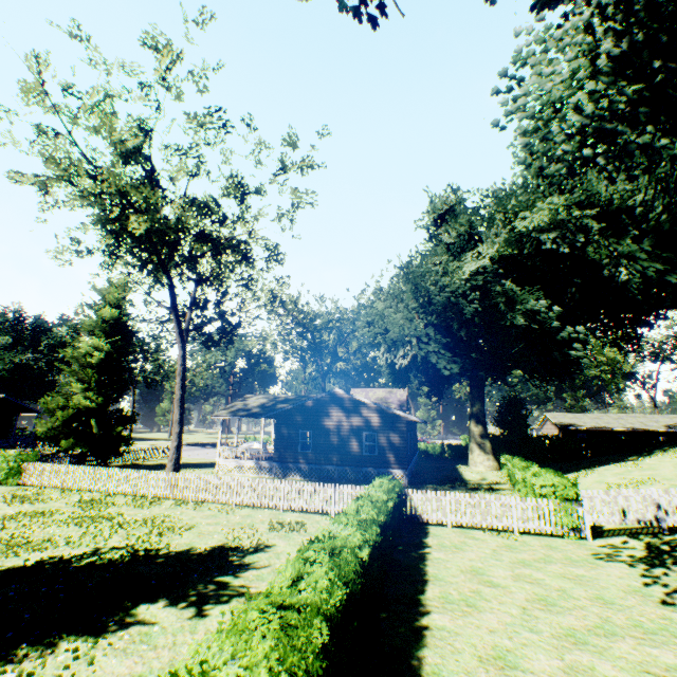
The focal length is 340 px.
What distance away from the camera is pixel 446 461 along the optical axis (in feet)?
134

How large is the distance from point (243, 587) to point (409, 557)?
5183mm

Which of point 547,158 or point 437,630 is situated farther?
point 547,158

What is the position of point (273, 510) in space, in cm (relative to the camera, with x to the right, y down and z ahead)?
(-310, 819, 1612)

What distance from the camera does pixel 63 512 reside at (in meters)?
14.6

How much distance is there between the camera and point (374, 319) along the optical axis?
106ft

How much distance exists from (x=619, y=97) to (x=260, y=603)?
12508mm

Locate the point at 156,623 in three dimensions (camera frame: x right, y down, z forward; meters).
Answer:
(-3.74, 5.85, 6.94)

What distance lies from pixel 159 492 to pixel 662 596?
65.5ft

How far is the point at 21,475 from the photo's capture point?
20.3m

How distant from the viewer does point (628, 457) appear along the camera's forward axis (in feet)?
88.5

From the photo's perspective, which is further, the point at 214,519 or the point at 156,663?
the point at 214,519

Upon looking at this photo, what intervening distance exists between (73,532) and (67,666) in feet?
28.1

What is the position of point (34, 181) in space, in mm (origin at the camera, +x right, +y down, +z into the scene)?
(-17141, -8853, 19078)

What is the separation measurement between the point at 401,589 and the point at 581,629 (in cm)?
382

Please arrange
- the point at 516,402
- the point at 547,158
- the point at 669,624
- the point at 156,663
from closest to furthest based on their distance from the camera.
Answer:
the point at 156,663 < the point at 669,624 < the point at 547,158 < the point at 516,402

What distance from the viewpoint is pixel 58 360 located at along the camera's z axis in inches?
2574

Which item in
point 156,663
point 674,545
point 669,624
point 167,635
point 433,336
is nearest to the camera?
point 156,663

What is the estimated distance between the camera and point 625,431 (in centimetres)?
4919

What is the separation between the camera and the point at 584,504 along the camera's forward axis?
13.0 metres

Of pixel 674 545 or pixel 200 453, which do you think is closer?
pixel 674 545

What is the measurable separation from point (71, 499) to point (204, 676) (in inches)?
770

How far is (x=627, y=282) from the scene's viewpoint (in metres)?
24.4
